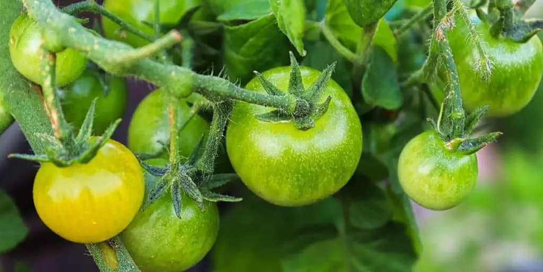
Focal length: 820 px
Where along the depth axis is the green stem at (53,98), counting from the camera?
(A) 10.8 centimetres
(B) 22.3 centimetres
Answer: B
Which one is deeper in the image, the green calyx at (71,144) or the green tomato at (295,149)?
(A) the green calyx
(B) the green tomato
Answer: B
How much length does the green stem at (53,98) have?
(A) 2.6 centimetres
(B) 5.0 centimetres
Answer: A
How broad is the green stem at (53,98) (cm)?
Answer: 0.4 centimetres
